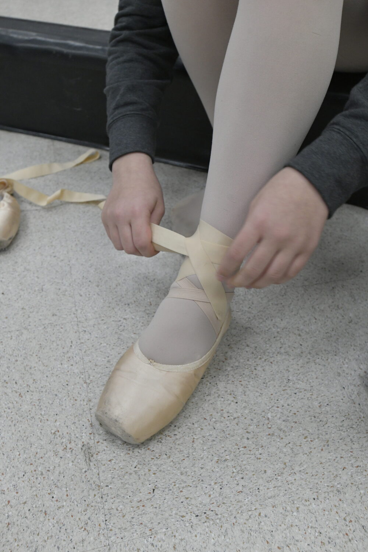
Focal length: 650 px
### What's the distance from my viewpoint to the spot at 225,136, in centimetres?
Approx. 62.4cm.

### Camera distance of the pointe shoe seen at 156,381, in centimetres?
Approx. 68.3cm.

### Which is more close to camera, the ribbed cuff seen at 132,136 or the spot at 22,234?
The ribbed cuff seen at 132,136.

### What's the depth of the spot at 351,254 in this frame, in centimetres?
Approx. 89.6cm.

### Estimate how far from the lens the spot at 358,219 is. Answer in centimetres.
Approx. 95.1cm.

